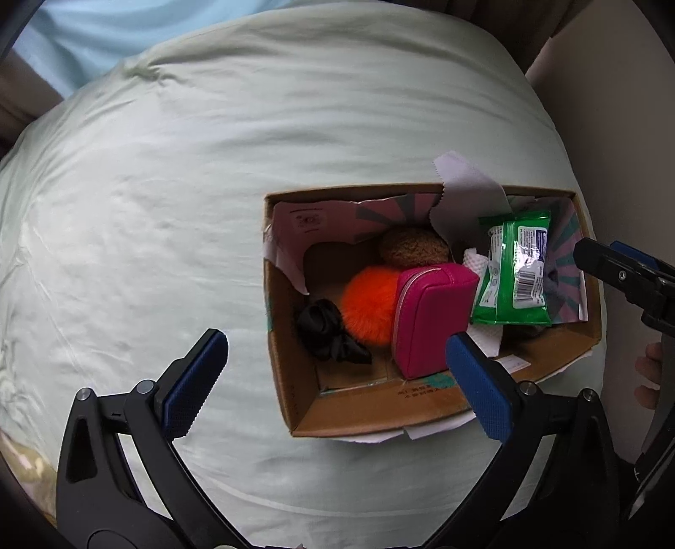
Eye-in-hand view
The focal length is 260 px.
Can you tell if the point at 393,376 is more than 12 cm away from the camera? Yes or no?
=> Yes
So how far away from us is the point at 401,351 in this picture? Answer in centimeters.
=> Depth: 20.3 cm.
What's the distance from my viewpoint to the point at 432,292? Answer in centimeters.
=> The depth is 18.0 cm.
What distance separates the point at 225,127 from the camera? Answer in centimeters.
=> 30.2 cm from the camera.
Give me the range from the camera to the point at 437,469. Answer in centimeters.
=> Estimated at 21.4 cm.
